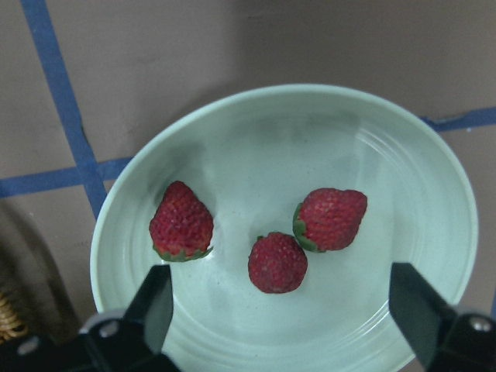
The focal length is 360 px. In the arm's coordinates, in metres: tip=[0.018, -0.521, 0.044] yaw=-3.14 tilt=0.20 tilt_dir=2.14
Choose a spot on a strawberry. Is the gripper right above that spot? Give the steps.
Strawberry: pixel (181, 224)
Where the gripper would land: (269, 232)
Error right in the image ≈ -0.044 m
Error up in the image ≈ 0.016 m
Image right, in the arm's axes = (cos(yaw), sin(yaw)) = (cos(-3.14), sin(-3.14)) = (-1.000, -0.002)
Image up, in the arm's axes = (-sin(yaw), cos(yaw)) = (0.002, -1.000)
Move = error right · image right + error up · image up = -0.044 · (-1.000, -0.002) + 0.016 · (0.002, -1.000) = (0.044, -0.016) m
New position = tip + move = (0.018, -0.521) + (0.044, -0.016) = (0.062, -0.537) m
Distance to move = √(0.044² + (-0.016)²) = 0.047 m
Lined up (within 0.02 m)? 0.047 ≥ 0.02, so no
